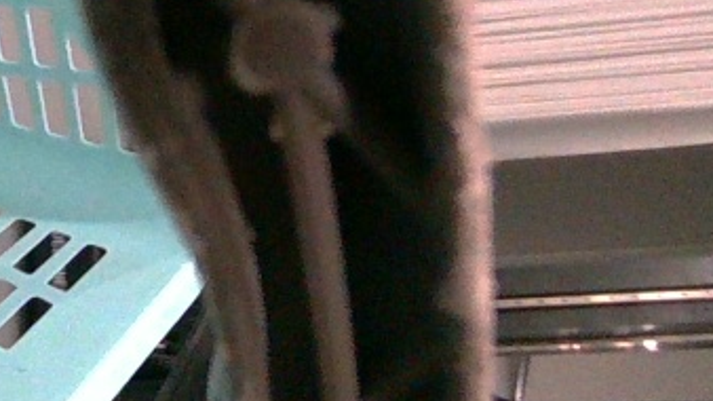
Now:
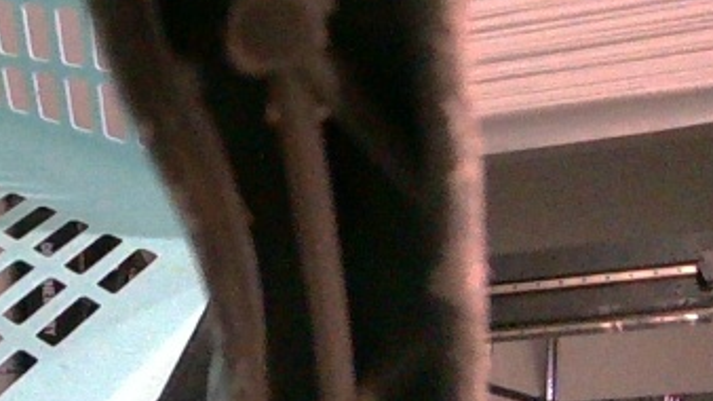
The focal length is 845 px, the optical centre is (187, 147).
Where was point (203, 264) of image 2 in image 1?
moved
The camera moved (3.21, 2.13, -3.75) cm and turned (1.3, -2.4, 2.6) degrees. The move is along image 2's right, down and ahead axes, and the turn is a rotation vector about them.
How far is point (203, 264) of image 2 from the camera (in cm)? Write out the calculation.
In image 1: it moved, so can't triangulate
Estimated depth: about 7.6 cm
